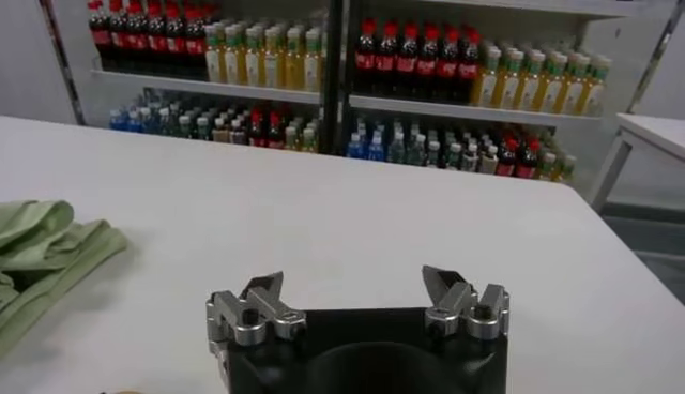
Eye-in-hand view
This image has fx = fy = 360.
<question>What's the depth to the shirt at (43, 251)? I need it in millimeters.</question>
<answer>About 328 mm.</answer>
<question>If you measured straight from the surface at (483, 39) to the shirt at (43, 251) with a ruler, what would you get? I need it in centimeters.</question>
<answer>About 150.0 cm.</answer>
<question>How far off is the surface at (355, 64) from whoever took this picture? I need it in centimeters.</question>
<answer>About 124.7 cm.</answer>
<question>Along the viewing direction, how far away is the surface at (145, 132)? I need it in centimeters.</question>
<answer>About 143.1 cm.</answer>
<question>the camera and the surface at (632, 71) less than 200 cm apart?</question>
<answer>Yes.</answer>
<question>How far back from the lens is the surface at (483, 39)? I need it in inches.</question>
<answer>About 54.5 in.</answer>
